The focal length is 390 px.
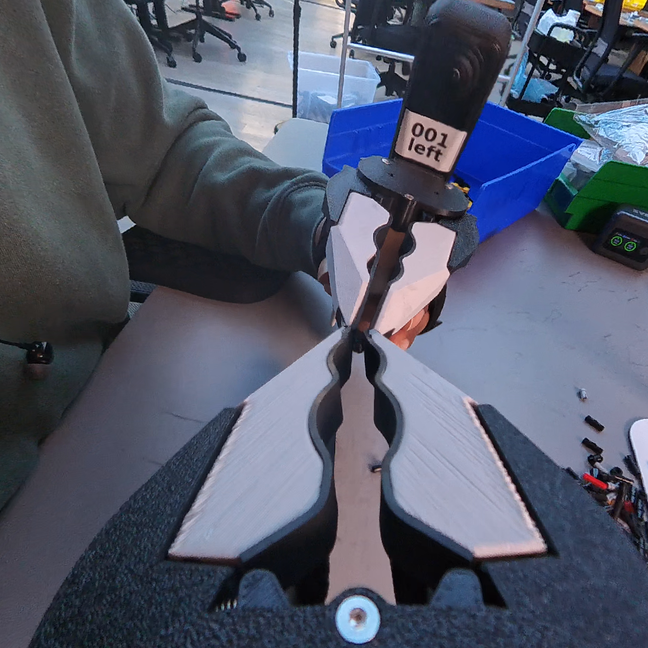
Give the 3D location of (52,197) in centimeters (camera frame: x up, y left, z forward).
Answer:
(7.5, 16.6, 26.9)

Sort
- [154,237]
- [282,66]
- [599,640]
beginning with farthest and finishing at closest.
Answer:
[282,66] > [154,237] > [599,640]

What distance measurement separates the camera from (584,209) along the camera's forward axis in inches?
20.99

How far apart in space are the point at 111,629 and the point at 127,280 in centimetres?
32.0

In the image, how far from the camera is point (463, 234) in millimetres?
221

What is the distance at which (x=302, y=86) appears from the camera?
2602mm

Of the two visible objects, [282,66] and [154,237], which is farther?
[282,66]

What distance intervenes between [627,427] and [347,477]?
0.829ft

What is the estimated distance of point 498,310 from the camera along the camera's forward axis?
0.41 m

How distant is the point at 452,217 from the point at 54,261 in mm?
241

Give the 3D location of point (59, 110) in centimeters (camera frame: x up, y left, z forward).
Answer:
(13.1, 16.4, 28.2)

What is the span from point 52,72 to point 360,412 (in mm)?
295

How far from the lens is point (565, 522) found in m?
0.06

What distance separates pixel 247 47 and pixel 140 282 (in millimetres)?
4398

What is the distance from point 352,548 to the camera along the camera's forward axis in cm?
22.2

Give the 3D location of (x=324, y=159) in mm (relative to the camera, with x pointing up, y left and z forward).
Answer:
(195, -5, 501)

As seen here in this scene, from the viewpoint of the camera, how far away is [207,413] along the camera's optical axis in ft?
0.94

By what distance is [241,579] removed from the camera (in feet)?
0.19

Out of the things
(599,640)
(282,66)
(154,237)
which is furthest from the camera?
(282,66)

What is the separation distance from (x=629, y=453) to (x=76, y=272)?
43.3 cm

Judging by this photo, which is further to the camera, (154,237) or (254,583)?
(154,237)

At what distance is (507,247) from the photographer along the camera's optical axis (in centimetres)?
50.7
